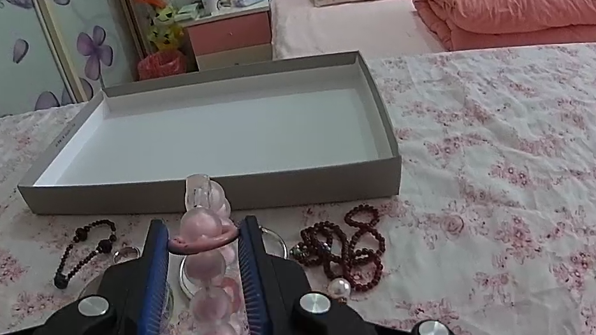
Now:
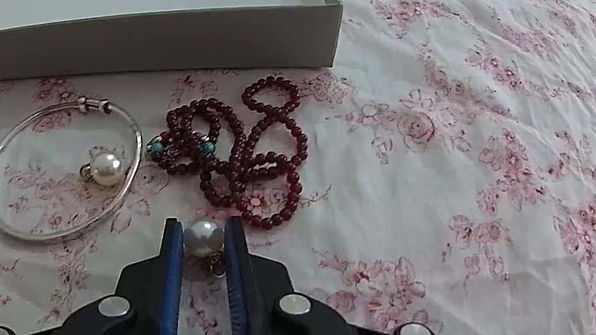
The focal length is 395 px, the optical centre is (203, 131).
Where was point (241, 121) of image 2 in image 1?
[345, 233]
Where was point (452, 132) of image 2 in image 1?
[476, 224]
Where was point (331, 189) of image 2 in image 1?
[400, 266]
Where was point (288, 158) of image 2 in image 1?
[374, 251]
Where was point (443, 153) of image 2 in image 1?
[469, 238]
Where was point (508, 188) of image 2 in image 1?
[514, 251]
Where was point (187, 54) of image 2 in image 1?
[309, 194]
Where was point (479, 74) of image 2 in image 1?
[497, 182]
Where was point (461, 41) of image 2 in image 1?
[486, 160]
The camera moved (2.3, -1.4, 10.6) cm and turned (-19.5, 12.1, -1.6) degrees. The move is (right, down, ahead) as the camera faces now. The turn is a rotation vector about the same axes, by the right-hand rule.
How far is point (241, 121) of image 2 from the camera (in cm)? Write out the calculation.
In image 1: (345, 233)
Lens distortion: too large to triangulate
Estimated depth ~ 16.2 cm
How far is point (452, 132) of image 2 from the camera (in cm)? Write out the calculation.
In image 1: (476, 224)
Lens distortion: too large to triangulate
Estimated depth ~ 14.7 cm
